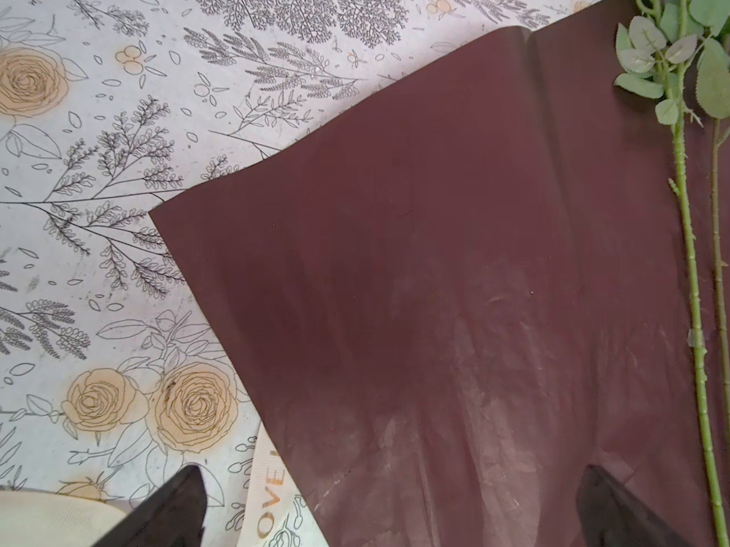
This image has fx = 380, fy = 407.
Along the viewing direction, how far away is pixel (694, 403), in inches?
The camera is 9.6 in from pixel (694, 403).
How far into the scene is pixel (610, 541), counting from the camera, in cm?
7.6 cm, roughly.
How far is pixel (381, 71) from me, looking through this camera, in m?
Around 0.258 m.
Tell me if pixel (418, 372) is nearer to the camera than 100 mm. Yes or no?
No
